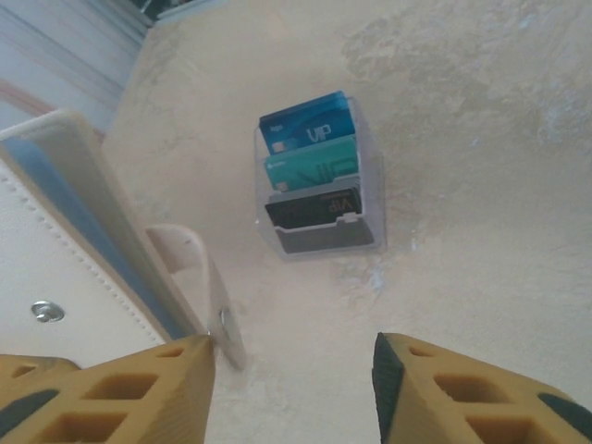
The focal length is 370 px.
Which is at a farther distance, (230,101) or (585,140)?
(230,101)

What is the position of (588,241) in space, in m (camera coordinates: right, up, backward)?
(0.196, -0.015, -0.240)

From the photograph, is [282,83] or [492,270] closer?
[492,270]

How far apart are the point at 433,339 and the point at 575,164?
0.532ft

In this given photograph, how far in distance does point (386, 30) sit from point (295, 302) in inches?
11.90

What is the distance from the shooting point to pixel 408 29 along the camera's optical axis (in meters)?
0.375

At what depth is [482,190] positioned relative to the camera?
28.5cm

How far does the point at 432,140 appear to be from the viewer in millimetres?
321

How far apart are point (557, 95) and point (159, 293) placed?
1.049ft

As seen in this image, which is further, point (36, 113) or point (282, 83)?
point (36, 113)

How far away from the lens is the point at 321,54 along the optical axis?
1.408 feet

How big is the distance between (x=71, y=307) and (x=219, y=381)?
0.280 metres

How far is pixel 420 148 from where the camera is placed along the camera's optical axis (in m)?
0.324

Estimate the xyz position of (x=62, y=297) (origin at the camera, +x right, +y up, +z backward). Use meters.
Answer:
(-0.067, -0.022, -0.104)

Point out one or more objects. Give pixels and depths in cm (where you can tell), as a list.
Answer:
- clear sleeve [370, 222]
- credit cards [310, 153]: 31.3 cm

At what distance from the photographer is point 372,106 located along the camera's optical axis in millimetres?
366

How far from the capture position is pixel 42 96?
617 millimetres

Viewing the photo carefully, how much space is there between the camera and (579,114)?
267 mm
